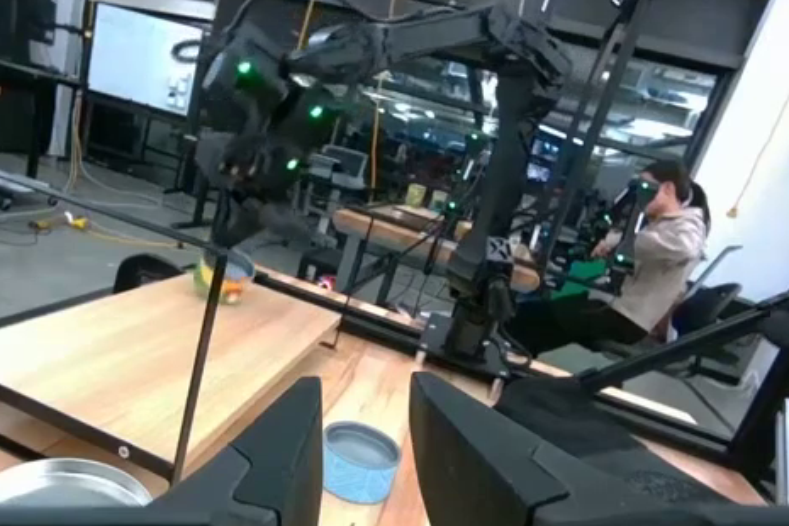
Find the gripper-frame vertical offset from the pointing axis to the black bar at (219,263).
1.0in down

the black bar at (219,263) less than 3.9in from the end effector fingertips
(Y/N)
N

